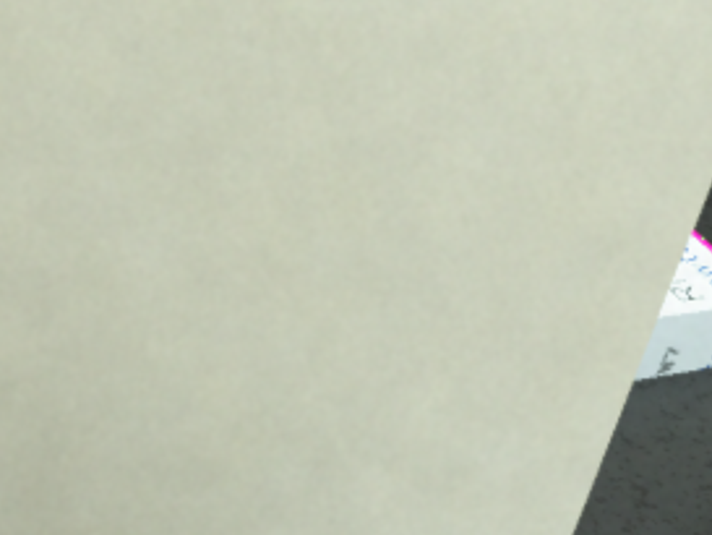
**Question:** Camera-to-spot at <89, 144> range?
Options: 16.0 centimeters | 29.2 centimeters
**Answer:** 29.2 centimeters

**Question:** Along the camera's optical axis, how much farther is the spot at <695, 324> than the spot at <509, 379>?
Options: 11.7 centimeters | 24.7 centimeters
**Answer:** 24.7 centimeters

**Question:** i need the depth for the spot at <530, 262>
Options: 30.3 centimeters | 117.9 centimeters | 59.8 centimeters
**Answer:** 30.3 centimeters

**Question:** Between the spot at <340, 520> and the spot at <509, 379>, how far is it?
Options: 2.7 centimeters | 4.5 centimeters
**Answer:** 4.5 centimeters

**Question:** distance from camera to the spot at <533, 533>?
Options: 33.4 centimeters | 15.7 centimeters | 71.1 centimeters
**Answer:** 33.4 centimeters

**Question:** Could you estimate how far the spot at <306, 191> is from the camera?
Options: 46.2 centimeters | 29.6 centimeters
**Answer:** 29.6 centimeters

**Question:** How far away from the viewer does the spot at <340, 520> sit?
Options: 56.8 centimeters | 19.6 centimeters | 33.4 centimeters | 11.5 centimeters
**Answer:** 33.4 centimeters

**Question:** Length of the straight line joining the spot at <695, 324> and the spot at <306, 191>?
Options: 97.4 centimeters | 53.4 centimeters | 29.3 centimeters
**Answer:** 29.3 centimeters

